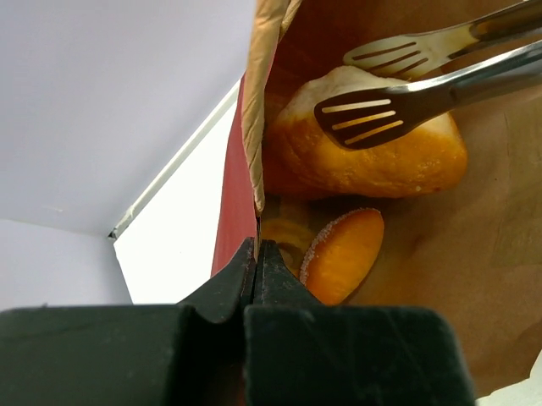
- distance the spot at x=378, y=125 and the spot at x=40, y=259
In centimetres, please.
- 55.6 centimetres
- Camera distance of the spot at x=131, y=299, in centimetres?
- 55.2 centimetres
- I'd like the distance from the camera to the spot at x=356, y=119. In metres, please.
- 0.194 metres
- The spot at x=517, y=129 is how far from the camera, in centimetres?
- 27.9 centimetres
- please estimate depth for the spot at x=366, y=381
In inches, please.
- 1.2 inches
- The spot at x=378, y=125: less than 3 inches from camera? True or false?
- false
